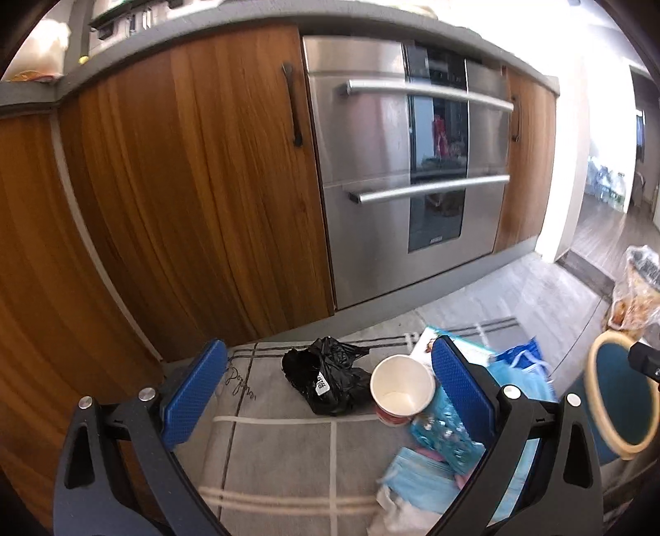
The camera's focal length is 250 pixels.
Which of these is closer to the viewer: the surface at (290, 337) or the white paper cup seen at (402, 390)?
The white paper cup seen at (402, 390).
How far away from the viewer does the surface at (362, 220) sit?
Roughly 52.0 cm.
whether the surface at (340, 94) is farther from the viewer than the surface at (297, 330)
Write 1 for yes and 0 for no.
0
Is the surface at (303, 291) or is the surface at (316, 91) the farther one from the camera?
The surface at (303, 291).
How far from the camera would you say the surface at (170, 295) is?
Roughly 45.2 cm.
